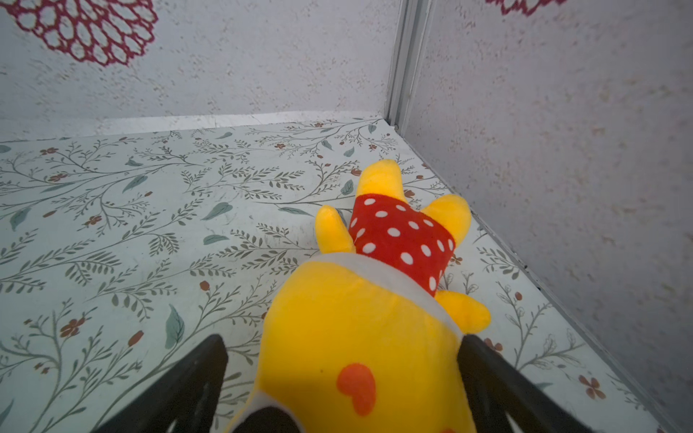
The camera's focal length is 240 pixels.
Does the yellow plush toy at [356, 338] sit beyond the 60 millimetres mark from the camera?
Yes.
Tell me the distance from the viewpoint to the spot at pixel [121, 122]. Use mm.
387 millimetres.
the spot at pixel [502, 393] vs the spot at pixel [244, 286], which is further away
The spot at pixel [244, 286].
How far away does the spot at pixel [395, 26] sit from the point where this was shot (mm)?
415 millimetres.
